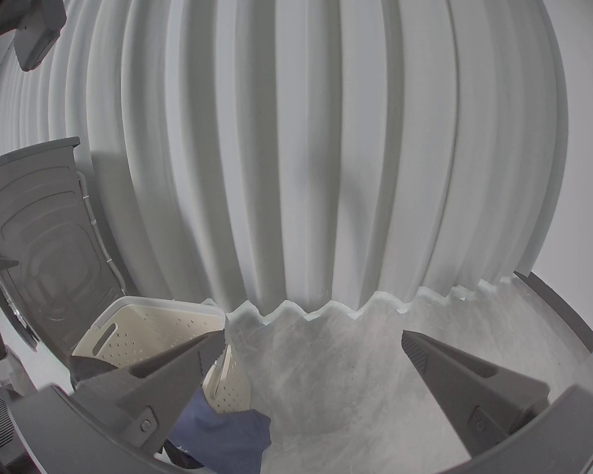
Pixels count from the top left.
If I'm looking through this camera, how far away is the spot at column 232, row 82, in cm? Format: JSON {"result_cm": 41.6}
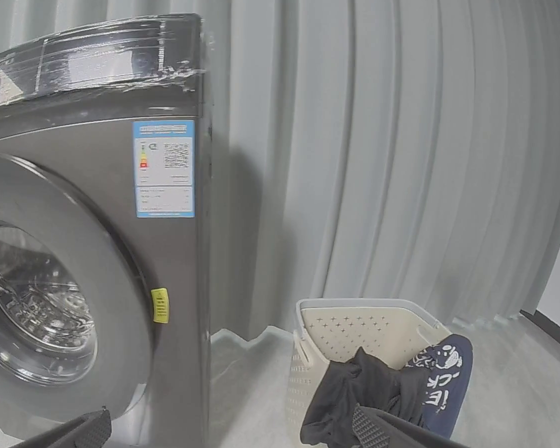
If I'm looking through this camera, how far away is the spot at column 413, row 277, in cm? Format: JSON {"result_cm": 112.5}
